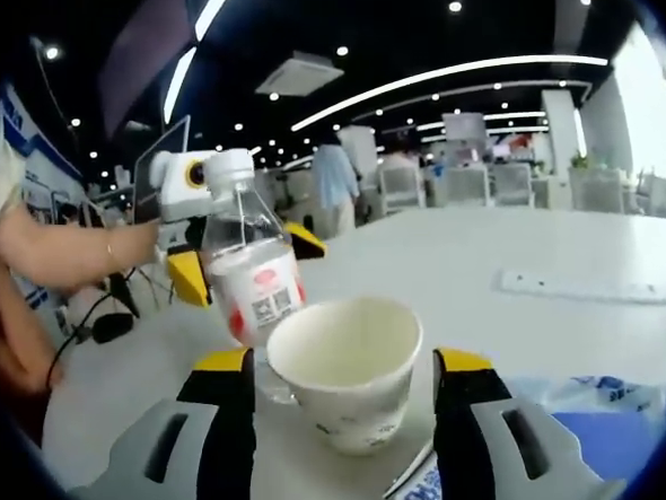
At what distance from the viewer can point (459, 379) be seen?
0.242 feet

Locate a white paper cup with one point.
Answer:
(343, 359)

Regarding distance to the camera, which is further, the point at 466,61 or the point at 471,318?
the point at 466,61

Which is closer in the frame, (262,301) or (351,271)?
(262,301)

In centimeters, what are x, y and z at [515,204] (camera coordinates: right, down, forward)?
(199.0, -49.3, 204.0)

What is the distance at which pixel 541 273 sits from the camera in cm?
23.3

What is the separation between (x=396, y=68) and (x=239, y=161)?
13.245 feet

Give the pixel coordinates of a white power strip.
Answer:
(580, 286)

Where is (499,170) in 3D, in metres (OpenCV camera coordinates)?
(1.826, -0.872, 2.075)

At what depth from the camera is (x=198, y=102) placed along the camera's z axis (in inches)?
106.40

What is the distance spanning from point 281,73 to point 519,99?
5176 millimetres

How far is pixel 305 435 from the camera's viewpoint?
0.122 metres

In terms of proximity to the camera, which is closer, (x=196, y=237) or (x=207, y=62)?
(x=196, y=237)

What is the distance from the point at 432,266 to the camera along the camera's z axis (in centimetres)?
34.9

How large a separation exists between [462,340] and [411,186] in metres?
2.560

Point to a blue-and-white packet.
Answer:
(586,415)

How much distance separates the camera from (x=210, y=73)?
2131 millimetres

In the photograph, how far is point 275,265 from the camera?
13.1 cm

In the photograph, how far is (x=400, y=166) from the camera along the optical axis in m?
2.456

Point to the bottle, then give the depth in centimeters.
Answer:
[253,280], 12.4 centimeters

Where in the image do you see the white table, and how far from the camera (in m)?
(462,240), 0.438 m

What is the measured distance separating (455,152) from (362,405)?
128.03 inches
